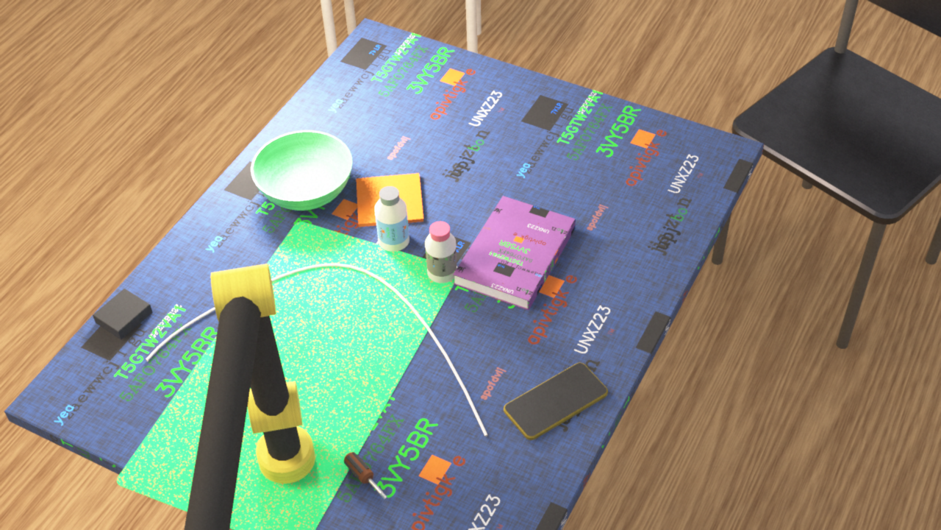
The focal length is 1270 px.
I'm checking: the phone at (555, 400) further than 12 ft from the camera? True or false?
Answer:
False.
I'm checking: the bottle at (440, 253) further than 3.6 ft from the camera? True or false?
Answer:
True.
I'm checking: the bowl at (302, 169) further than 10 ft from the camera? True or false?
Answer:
False.
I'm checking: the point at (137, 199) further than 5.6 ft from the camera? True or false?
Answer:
True.
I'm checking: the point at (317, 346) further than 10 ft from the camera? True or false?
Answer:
False.
